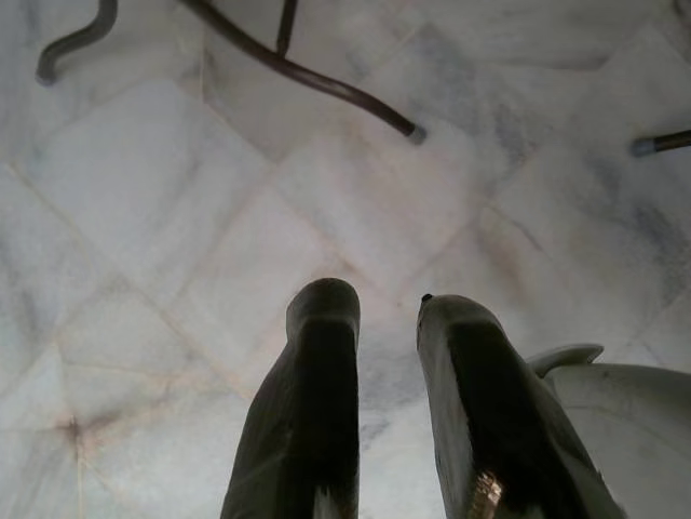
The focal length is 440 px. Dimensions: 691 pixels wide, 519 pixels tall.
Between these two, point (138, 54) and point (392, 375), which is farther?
point (138, 54)

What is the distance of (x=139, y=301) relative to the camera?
2.190 feet

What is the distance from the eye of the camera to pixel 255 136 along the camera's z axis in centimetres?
67.8

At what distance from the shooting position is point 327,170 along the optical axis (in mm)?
660

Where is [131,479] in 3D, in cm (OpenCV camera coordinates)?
(-31.5, 32.3, 63.7)

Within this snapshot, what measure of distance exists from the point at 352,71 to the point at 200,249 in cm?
35.8

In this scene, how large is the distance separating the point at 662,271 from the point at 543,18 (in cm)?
42.9

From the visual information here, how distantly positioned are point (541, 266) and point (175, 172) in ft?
1.861

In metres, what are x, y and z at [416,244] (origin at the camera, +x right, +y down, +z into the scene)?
(0.100, -0.020, 0.637)

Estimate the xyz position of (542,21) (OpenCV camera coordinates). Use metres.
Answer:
(0.311, -0.377, 0.692)

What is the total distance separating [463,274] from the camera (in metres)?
0.627

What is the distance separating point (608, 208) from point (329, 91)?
424 millimetres

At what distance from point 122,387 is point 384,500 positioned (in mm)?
416

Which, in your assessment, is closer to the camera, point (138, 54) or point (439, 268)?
point (439, 268)

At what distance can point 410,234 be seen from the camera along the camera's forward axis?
0.639m

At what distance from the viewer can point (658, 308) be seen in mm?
603

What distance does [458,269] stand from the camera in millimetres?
628

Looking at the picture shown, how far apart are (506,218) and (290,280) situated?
12.83 inches

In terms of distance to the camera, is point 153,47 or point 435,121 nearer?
point 435,121

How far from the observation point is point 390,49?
67.4cm

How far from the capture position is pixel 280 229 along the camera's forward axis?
0.658m
